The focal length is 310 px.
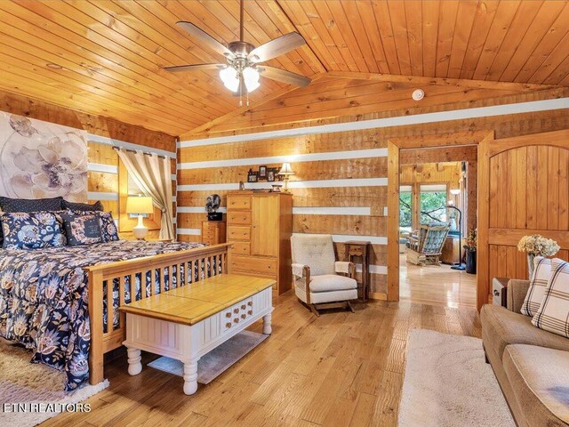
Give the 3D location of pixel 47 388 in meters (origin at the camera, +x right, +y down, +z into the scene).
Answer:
(-1.61, 1.18, 2.10)

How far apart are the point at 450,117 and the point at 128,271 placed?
404cm

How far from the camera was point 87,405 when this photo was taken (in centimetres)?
195

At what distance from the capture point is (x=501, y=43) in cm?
282

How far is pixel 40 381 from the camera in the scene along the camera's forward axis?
2.19 m

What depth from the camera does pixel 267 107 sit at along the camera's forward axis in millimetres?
5051

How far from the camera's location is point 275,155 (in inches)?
198

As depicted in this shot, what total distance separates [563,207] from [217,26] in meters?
4.09

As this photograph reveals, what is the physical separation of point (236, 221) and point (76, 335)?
2901 millimetres

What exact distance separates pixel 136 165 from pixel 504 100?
5.29 metres

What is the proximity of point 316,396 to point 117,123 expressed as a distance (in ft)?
15.8

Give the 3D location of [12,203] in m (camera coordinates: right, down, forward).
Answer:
(-2.95, -0.11, 3.35)

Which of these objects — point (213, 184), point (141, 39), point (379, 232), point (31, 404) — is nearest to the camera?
point (31, 404)

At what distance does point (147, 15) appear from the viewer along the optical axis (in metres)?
2.89

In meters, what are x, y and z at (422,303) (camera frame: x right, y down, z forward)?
(1.83, 1.19, 4.10)

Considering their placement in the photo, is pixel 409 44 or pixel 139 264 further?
pixel 409 44

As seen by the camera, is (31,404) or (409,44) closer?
(31,404)

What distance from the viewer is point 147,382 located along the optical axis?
2.21 m

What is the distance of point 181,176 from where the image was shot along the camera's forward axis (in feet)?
19.5

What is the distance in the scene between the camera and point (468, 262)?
20.0ft

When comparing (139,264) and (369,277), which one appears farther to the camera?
(369,277)

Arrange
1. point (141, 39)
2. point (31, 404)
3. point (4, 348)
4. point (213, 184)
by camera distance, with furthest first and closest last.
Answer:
1. point (213, 184)
2. point (141, 39)
3. point (4, 348)
4. point (31, 404)

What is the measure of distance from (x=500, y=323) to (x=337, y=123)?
333 cm
